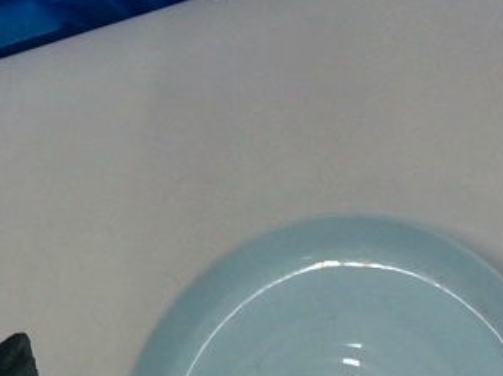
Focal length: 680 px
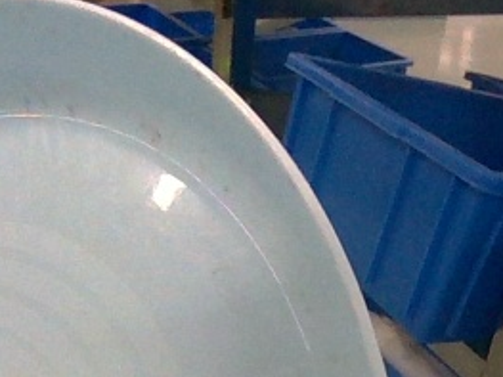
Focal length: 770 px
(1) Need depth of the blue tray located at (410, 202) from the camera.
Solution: 70.4 cm
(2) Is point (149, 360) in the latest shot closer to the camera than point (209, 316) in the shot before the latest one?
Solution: Yes
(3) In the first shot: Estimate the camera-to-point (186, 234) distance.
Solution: 33.9 cm
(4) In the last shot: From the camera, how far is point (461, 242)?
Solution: 64.9 cm
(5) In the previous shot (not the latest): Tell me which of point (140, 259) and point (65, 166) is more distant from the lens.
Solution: Point (65, 166)
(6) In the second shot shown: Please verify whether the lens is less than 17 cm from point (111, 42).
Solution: Yes
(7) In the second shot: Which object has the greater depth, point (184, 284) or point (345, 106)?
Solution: Point (345, 106)
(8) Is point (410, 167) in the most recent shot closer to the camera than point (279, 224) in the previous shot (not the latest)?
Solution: No
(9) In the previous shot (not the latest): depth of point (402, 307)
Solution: 26.3 cm
